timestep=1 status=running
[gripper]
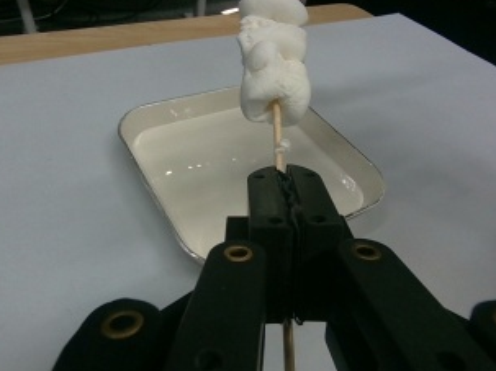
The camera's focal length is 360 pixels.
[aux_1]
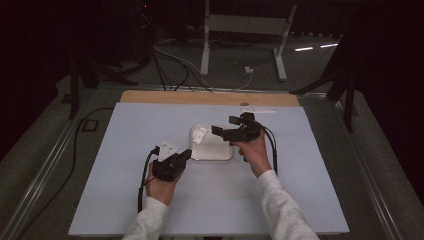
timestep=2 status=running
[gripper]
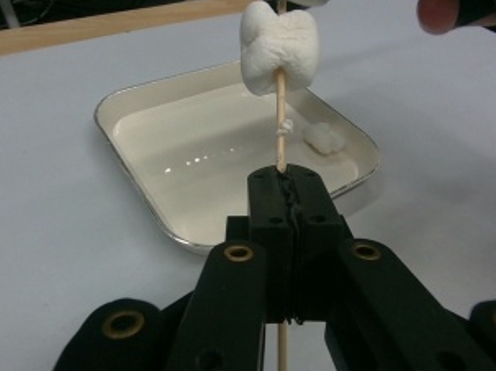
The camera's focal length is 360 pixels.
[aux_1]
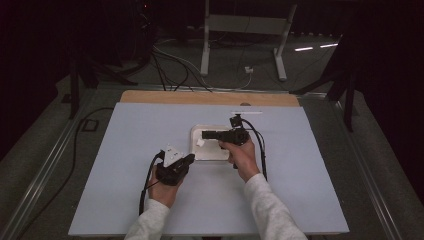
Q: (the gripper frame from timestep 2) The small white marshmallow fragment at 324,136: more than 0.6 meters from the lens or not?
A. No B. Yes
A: A
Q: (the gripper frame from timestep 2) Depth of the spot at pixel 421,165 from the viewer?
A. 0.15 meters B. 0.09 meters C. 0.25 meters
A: C
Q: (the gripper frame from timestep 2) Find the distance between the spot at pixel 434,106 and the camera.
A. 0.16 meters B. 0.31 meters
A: B
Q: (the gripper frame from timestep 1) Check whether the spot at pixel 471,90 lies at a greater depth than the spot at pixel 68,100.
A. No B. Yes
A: B
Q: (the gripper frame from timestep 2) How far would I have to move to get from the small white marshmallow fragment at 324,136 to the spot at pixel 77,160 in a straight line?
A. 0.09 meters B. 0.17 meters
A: B
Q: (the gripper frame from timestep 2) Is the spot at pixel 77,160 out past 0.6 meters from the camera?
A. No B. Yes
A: A
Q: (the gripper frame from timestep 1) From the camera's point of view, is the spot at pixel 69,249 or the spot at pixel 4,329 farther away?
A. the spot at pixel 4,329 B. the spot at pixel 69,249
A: B
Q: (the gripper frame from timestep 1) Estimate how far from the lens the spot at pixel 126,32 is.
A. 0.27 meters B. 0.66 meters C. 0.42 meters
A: C
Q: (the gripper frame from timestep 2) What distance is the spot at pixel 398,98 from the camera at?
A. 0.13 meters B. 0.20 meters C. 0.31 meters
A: C
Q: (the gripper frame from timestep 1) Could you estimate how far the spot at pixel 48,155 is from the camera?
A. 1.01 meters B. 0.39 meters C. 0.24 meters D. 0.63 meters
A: C
